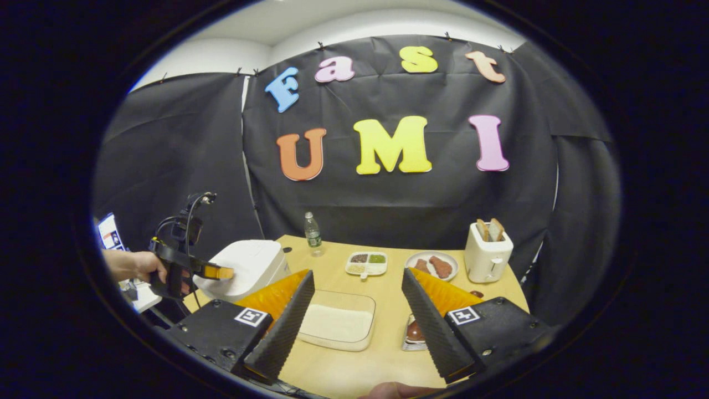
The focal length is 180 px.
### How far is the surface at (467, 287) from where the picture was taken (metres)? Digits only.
0.427

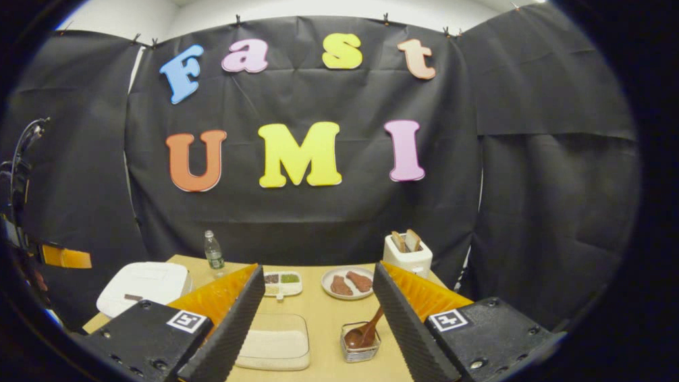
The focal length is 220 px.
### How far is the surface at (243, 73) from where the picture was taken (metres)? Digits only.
0.818

